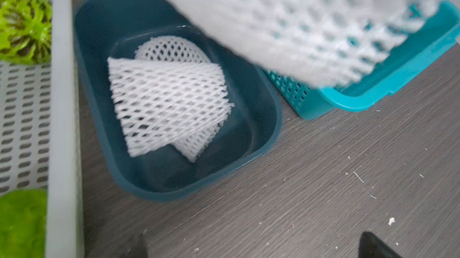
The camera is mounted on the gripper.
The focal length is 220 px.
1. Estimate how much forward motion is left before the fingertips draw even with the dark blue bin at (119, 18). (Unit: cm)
25
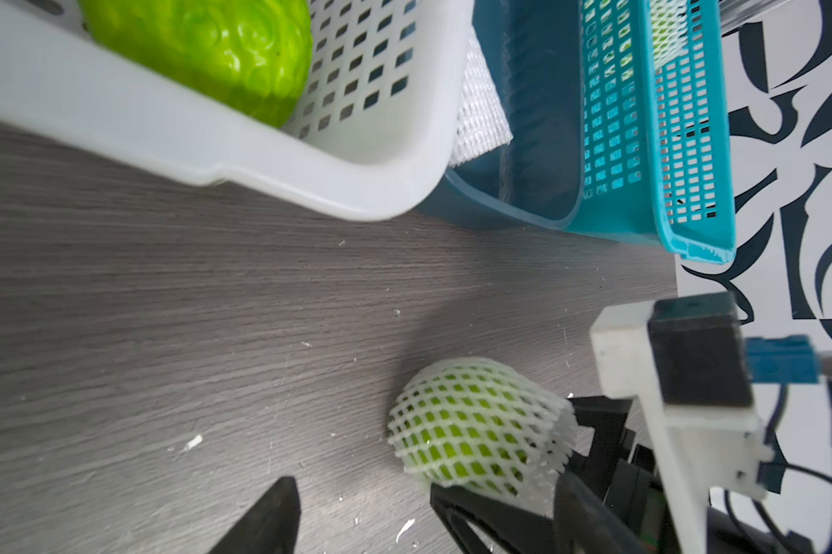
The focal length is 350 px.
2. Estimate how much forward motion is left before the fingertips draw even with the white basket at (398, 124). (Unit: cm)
6
